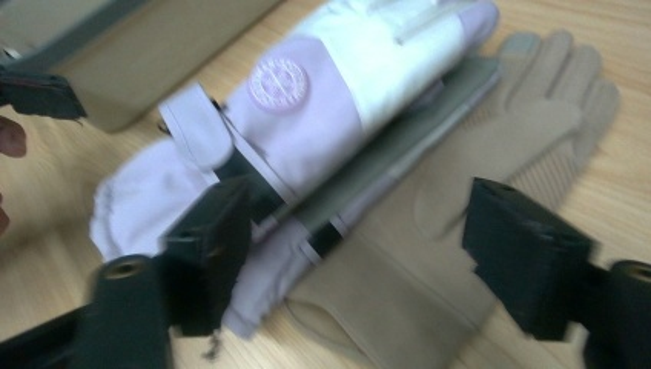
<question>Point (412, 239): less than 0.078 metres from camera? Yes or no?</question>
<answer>No.</answer>
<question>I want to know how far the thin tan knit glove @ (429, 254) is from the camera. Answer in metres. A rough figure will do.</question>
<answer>Approximately 0.18 metres.</answer>
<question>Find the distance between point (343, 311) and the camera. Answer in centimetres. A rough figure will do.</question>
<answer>Approximately 17 centimetres.</answer>
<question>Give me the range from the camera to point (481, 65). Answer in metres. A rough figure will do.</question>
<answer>Approximately 0.20 metres.</answer>
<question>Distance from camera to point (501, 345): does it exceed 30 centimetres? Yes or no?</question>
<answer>No.</answer>
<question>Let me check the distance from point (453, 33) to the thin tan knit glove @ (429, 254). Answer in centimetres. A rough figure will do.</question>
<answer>Approximately 11 centimetres.</answer>
